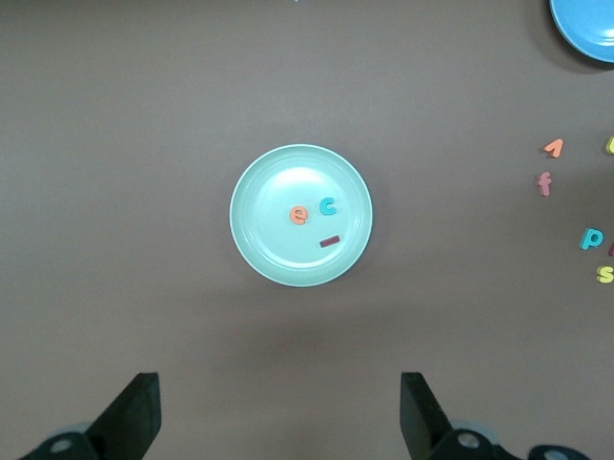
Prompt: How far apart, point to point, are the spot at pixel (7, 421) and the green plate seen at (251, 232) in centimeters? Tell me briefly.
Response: Somewhere around 47.8 cm.

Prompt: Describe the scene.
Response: A pale green plate holding a few small coloured pieces, including letters, sits on a plain grey surface. More colourful letters are scattered to the right, and part of a blue dish shows in the top right corner. Two dark gripper fingers reach in from the bottom edge.

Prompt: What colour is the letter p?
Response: Bright blue.

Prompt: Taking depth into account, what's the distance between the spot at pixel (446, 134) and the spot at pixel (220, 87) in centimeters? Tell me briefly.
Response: Somewhere around 32.5 cm.

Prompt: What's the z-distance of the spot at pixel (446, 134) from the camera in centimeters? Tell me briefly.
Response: Approximately 57.4 cm.

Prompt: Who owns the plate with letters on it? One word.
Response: Unknown

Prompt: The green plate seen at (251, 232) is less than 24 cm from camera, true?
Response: no

